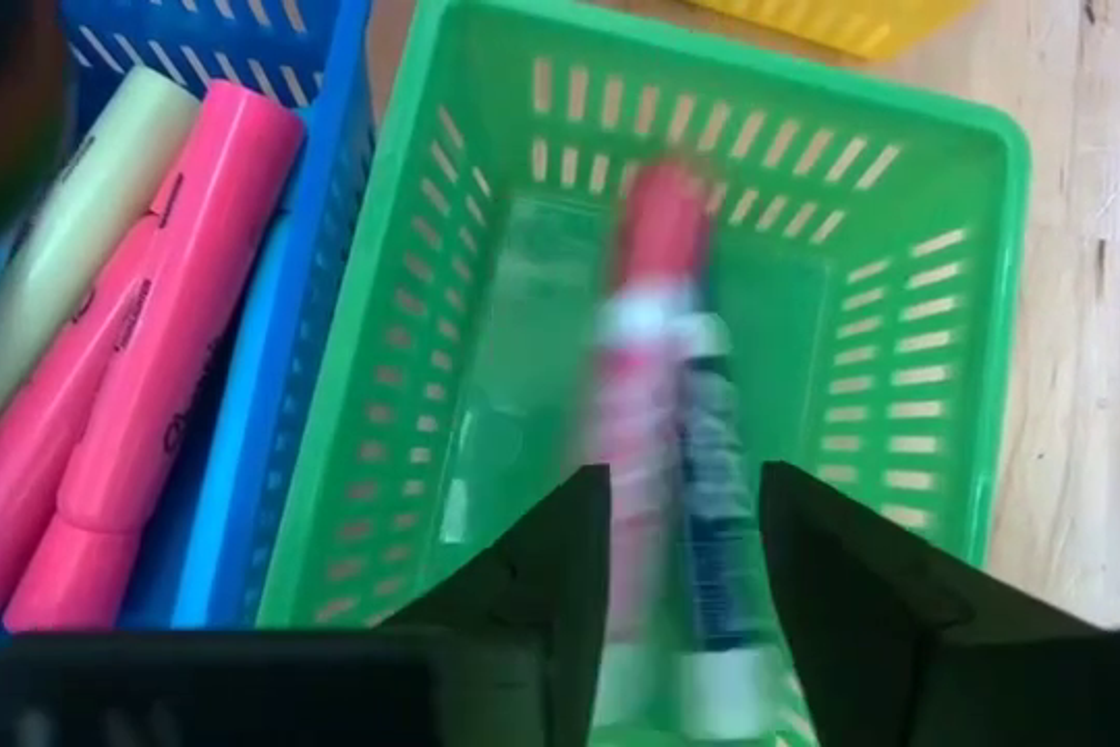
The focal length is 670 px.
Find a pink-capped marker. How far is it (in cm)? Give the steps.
Pixel: (11, 484)
Edge pixels: (10, 402), (79, 437)
Size in the image = √((79 - 10)² + (437 - 402)²) = 77 px
Physical size ≈ 1.6 cm
Distance = focal length × physical size / size in the image = 670 × 1.6 / 77 = 13.9 cm
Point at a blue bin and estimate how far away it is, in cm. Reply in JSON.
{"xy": [283, 44], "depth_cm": 13.7}
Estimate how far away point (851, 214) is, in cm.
15.3
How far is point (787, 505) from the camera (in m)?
0.091
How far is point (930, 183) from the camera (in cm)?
13.4
